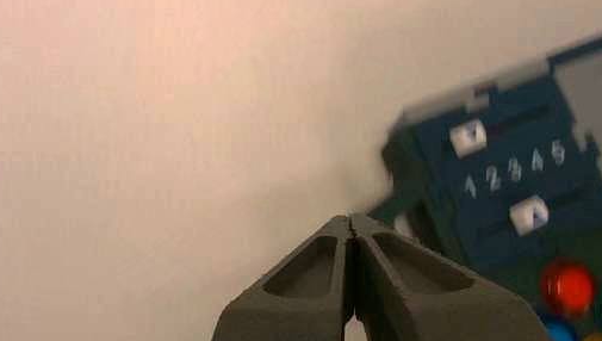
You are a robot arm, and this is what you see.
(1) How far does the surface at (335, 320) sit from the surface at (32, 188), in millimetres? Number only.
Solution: 395
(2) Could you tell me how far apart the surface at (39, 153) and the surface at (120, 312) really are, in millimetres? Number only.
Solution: 142
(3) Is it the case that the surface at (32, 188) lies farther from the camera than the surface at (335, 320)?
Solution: Yes.
